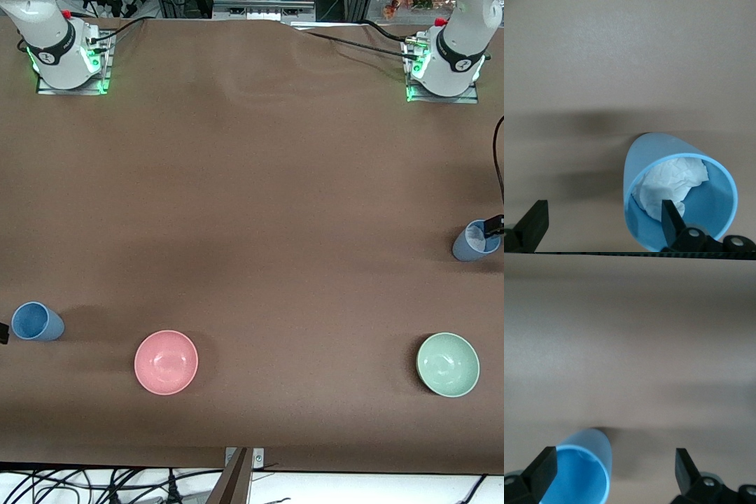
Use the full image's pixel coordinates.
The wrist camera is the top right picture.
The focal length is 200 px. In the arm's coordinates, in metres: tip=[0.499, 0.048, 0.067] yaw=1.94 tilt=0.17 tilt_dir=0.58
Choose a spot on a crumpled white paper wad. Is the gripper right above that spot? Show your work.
Crumpled white paper wad: pixel (671, 181)
Spot straight below the gripper: (606, 165)
Error right in the image ≈ 0.060 m
Error up in the image ≈ 0.008 m (measured in the arm's xy plane; from this camera angle, the point appears below the landing spot)
Image right, in the arm's axes = (cos(yaw), sin(yaw)) = (cos(1.94), sin(1.94)) = (-0.361, 0.933)
Image up, in the arm's axes = (-sin(yaw), cos(yaw)) = (-0.933, -0.361)
Move = error right * image right + error up * image up = 0.060 * (-0.361, 0.933) + 0.008 * (-0.933, -0.361) = (-0.029, 0.053) m
New position = tip + move = (0.499, 0.048) + (-0.029, 0.053) = (0.470, 0.101) m
Distance to move = sqrt((-0.029)^2 + 0.053^2) = 0.060 m
Lined up (within 0.02 m)? 0.060 >= 0.02, so no
